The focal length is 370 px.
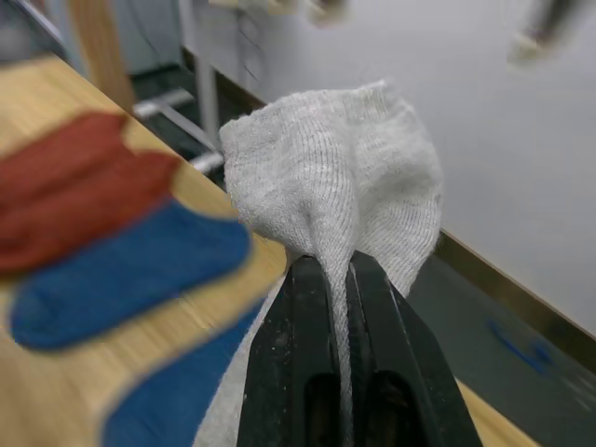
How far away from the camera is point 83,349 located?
0.249 metres

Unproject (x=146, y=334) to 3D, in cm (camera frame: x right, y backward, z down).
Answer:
(-10.9, -26.1, 8.3)

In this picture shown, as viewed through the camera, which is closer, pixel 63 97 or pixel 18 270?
pixel 18 270

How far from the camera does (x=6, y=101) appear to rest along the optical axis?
41.6 cm

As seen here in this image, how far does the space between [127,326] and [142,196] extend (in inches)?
4.96

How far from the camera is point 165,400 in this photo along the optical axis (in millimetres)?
232

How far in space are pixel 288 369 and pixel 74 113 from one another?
1.515 feet

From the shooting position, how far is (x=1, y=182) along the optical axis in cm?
32.4

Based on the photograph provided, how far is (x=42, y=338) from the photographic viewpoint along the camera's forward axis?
0.243 meters

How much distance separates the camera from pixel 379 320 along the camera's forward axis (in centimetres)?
6.7

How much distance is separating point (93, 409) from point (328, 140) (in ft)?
0.754

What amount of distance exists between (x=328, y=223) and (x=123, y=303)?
9.09 inches

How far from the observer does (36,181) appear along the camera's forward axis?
0.333 metres

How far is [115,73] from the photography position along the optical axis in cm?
46.9

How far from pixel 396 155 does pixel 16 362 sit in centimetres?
27.5

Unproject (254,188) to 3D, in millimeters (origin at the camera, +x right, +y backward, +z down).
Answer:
(-14, -115, -10)

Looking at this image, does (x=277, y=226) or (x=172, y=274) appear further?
(x=172, y=274)

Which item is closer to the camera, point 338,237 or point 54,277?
point 338,237

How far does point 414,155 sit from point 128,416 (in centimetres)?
22.7

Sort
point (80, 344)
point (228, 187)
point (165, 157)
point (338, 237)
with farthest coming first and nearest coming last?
point (165, 157), point (80, 344), point (228, 187), point (338, 237)

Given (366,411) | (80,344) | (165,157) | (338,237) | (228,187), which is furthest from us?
(165,157)

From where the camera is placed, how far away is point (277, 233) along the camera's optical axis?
106 millimetres

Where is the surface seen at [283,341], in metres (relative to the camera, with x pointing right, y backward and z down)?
(-0.003, -0.066, 0.022)
